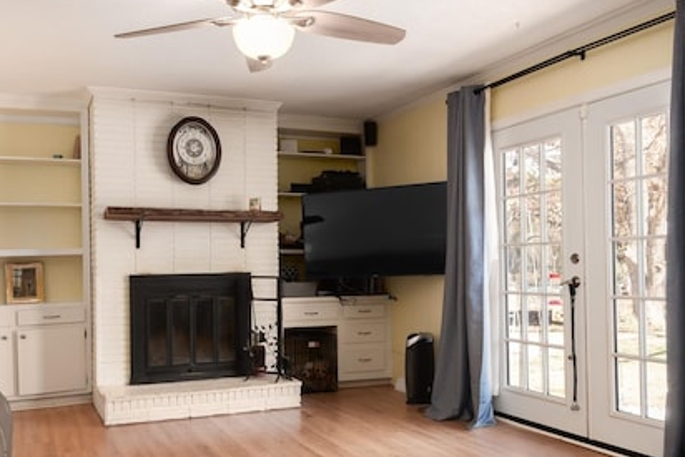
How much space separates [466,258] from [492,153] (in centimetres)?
79

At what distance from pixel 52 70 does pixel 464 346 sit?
355cm

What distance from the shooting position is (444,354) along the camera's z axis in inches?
194

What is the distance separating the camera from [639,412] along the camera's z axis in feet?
12.3

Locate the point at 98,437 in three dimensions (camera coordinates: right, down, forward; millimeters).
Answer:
(-1636, 1407, 4160)

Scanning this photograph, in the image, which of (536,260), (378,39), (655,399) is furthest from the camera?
(536,260)

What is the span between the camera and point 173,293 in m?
5.19

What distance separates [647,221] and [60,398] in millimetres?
4464

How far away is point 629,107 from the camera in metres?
3.84

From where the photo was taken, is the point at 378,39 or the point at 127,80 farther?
the point at 127,80

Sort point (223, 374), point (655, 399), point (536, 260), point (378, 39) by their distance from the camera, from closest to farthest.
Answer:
point (378, 39)
point (655, 399)
point (536, 260)
point (223, 374)

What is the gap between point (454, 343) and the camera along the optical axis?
4.87 metres

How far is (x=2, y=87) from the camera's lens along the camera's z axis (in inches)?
191

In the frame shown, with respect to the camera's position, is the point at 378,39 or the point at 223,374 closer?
the point at 378,39

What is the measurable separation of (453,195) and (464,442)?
180 centimetres

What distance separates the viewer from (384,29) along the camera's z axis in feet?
9.82

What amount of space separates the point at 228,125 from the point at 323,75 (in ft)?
3.55

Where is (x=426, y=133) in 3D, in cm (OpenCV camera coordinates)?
(70, -80, 565)

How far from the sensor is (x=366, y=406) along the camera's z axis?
204 inches

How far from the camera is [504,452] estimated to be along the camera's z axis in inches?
154

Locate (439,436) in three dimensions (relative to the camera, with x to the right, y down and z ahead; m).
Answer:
(0.64, 1.38, 4.29)

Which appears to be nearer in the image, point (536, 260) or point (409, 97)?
point (536, 260)

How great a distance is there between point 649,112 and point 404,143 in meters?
2.50
